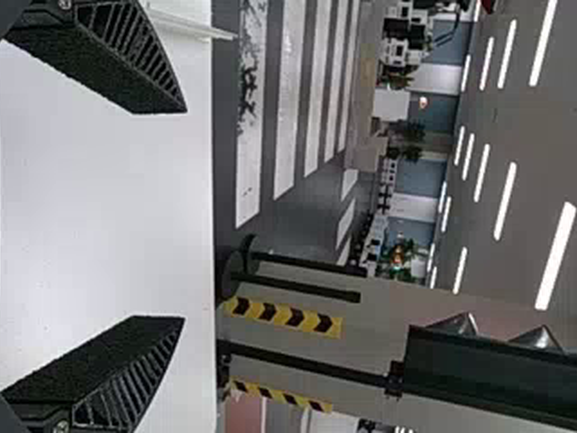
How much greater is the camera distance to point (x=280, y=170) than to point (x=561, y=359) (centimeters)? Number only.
188
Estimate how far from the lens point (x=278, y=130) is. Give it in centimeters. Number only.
318
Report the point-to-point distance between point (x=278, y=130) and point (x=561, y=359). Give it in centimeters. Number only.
243
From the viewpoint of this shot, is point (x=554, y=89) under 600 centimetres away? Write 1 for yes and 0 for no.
1
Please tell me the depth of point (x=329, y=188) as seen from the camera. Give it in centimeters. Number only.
567
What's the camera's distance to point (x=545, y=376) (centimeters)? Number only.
150
